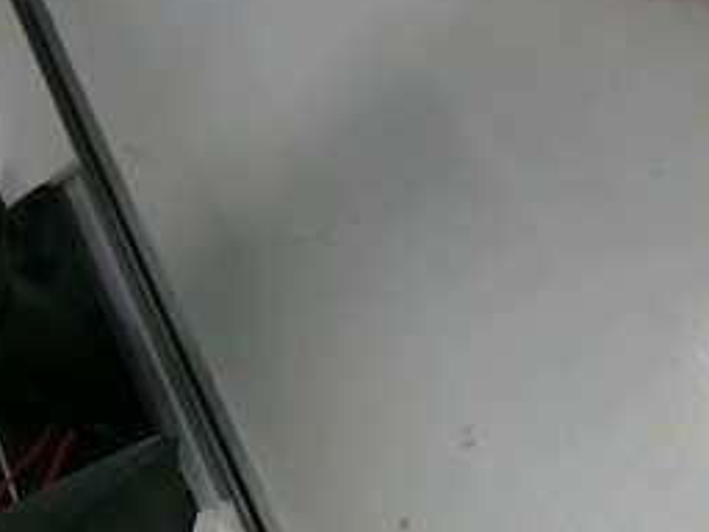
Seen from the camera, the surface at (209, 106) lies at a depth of 0.55 m.
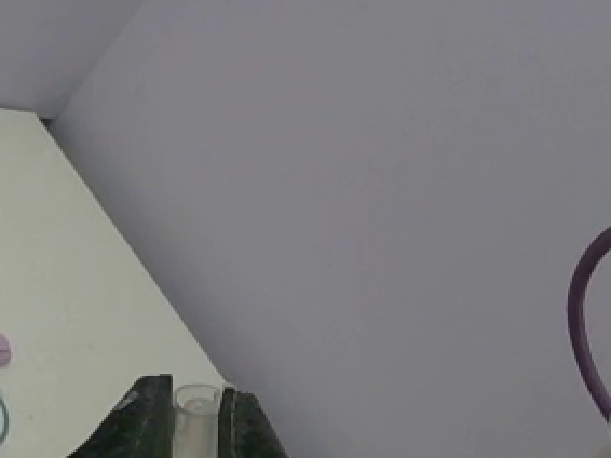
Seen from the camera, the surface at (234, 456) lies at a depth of 0.10 m.
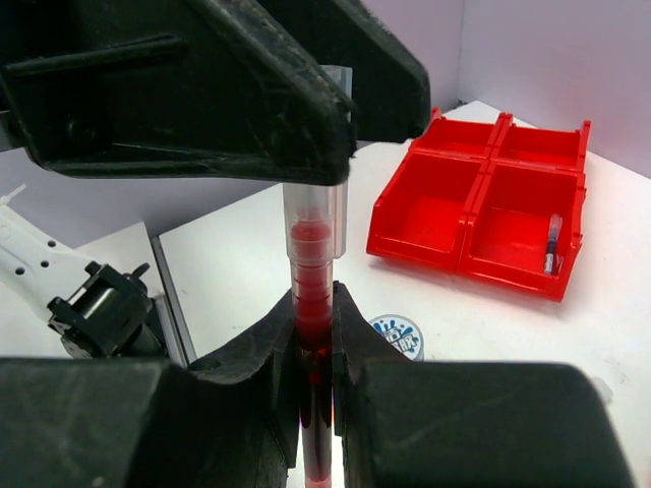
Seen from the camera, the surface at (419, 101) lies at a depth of 0.08 m.
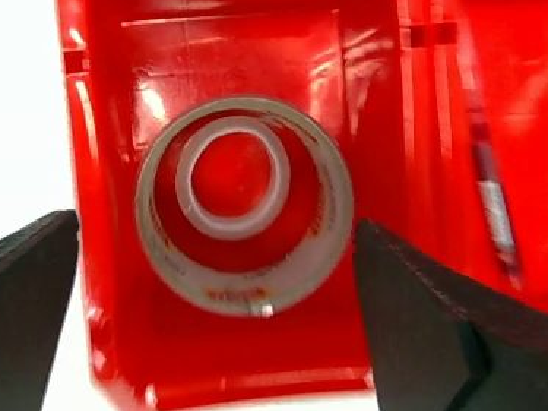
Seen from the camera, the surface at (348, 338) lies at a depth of 0.25 m.
